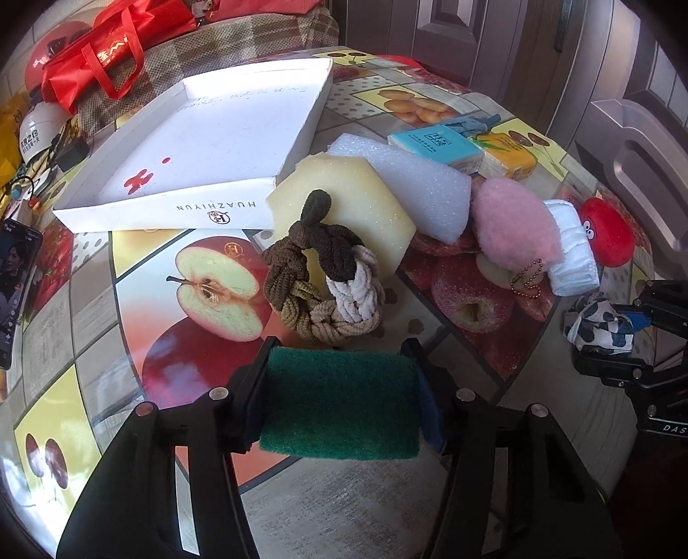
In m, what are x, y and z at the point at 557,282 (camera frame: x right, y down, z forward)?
(0.146, 0.001, 0.135)

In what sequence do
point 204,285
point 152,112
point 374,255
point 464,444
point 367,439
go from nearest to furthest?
point 464,444 → point 367,439 → point 374,255 → point 204,285 → point 152,112

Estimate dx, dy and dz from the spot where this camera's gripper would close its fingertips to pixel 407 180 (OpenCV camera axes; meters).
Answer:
(0.036, -0.089, 0.002)

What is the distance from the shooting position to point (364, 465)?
0.10m

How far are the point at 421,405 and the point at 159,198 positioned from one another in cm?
16.6

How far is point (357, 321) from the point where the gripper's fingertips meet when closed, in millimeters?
30

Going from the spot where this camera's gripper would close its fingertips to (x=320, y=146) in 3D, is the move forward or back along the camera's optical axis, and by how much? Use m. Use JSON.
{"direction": "forward", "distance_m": 0.079}

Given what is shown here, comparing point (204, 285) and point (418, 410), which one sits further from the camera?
point (204, 285)

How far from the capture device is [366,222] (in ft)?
0.36

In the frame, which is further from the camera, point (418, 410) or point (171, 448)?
point (418, 410)

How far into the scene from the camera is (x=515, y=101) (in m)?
0.35

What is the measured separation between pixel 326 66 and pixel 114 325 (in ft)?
1.22

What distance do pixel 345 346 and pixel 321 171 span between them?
0.08 meters

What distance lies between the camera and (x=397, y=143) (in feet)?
0.57

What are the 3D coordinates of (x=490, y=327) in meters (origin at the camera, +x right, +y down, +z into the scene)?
(0.085, 0.026, 0.131)

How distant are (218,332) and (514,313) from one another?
0.552 ft

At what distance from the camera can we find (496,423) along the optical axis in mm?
62

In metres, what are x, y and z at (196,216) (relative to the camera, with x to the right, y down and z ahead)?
(-0.088, -0.040, 0.142)

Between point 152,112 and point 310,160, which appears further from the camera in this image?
point 152,112

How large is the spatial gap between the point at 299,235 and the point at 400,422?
81mm

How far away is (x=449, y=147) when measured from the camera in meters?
0.17

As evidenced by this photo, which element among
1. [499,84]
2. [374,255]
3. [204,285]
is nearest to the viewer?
[374,255]

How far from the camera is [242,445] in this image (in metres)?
0.06

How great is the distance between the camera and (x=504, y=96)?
366 mm

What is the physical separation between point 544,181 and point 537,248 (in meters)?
0.17

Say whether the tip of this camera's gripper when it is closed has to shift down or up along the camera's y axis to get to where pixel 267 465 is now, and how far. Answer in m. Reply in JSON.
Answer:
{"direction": "down", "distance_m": 0.047}

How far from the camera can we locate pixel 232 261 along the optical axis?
14.6cm
